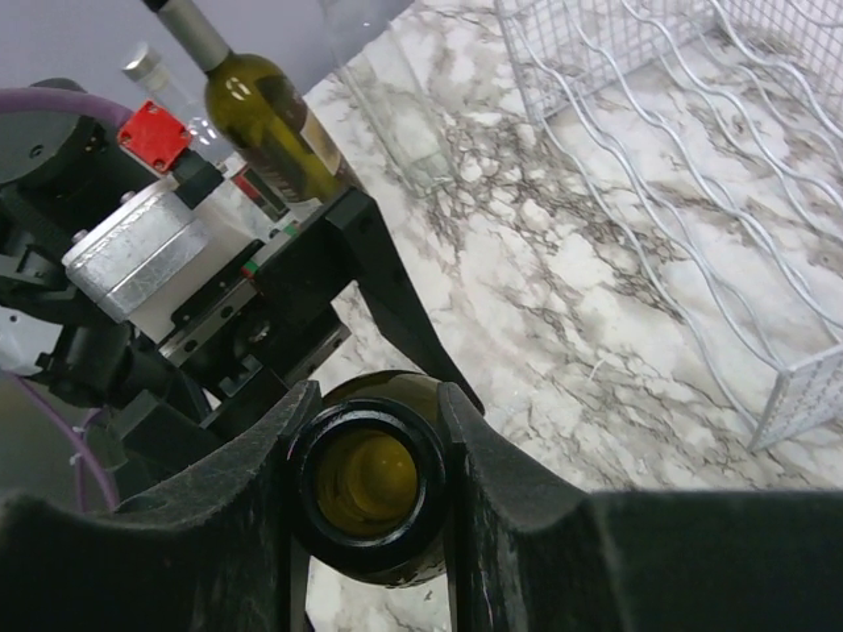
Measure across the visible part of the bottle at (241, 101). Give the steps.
Actual size ≈ 7.2 cm
Edge pixels: (212, 123), (283, 72)
Size in pixels = √((283 - 212)² + (123 - 72)²) = 87 px
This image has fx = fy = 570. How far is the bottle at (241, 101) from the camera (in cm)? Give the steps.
Distance = focal length · actual size / size in pixels = 570 · 7.2 / 87 = 47.2 cm
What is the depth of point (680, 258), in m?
0.46
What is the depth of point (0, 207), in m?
0.25
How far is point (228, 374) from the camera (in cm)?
26.6
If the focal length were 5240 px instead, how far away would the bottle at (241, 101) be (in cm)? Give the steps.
Distance = focal length · actual size / size in pixels = 5240 · 7.2 / 87 = 433.7 cm
